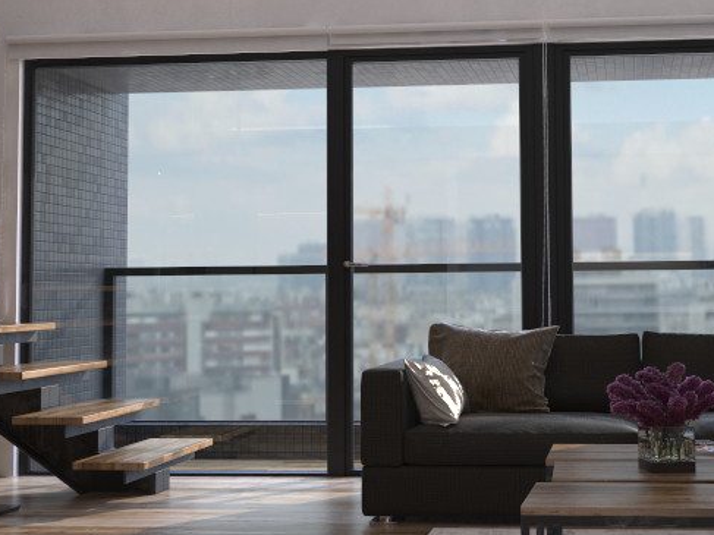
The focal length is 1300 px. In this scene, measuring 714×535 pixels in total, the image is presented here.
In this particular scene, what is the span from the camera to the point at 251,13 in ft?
20.9

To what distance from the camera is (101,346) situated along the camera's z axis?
6.55 m

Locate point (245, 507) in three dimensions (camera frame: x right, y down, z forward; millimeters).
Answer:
(-447, 978, 5434)

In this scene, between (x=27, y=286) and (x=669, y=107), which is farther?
(x=27, y=286)

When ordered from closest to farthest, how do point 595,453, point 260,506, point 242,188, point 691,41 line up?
point 595,453 < point 260,506 < point 691,41 < point 242,188

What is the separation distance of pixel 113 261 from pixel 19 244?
0.47m

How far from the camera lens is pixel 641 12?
235 inches

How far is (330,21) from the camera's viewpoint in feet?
20.6

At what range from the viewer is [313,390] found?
633cm

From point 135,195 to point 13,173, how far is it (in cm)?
61

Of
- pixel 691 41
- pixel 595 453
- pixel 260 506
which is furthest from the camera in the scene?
pixel 691 41

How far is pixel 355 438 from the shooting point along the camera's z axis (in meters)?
6.30

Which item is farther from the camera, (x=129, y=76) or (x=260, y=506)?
(x=129, y=76)

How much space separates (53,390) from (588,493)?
3415 millimetres

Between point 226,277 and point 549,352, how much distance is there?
1.75 m

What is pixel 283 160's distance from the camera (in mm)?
6379

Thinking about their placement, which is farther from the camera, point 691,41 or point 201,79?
point 201,79

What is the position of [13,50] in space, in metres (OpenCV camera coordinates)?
(-1.68, -1.07, 6.59)

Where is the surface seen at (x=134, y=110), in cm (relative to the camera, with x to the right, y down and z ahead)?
(-109, -78, 654)

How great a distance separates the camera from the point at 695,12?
233 inches

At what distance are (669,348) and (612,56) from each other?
4.89 ft

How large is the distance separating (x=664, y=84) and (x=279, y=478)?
261cm

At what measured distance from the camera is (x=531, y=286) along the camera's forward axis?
6100 mm
